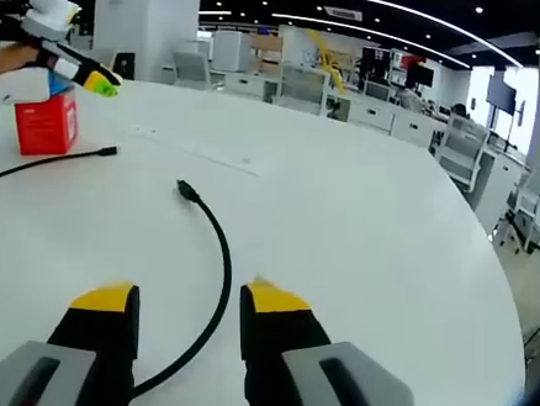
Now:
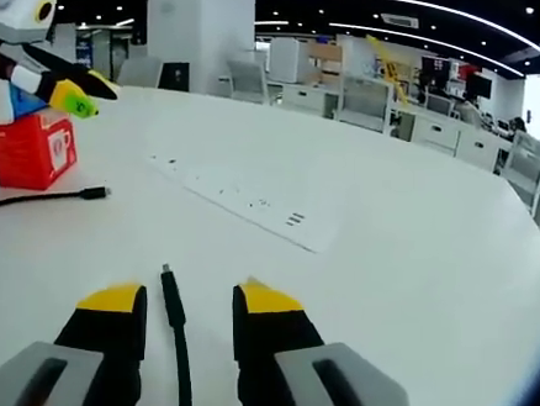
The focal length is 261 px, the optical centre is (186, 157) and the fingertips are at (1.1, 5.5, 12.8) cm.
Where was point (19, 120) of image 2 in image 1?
[51, 98]
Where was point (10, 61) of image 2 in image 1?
[52, 54]
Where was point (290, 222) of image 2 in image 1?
[249, 177]
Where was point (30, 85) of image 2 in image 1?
[69, 73]
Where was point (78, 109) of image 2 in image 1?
[104, 90]
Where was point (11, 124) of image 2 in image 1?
[45, 101]
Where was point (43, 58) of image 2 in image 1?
[70, 52]
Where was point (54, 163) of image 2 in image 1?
[69, 133]
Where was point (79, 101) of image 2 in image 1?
[105, 85]
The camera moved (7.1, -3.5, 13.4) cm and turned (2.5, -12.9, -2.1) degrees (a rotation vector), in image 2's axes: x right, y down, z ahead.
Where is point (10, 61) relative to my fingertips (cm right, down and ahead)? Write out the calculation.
Match in image 1: (52, 54)
Lens distortion: too large to triangulate
Depth by eye ≈ 20.5 cm
Right of the camera ≈ -17.6 cm
Down from the camera ≈ -9.6 cm
From the fingertips = (right, down, depth) - fingertips = (-17.6, -9.6, 20.5) - (1.1, 5.5, 12.8) = (-18.7, -15.1, 7.7) cm
Between the fingers? no
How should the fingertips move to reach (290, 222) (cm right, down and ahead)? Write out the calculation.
Match in image 1: (249, 177)
Lens distortion: too large to triangulate
Depth by eye ≈ 23.4 cm
Right of the camera ≈ 10.1 cm
Down from the camera ≈ 6.3 cm
From the fingertips = (right, down, depth) - fingertips = (10.1, 6.3, 23.4) - (1.1, 5.5, 12.8) = (9.0, 0.8, 10.6) cm
Between the fingers? no
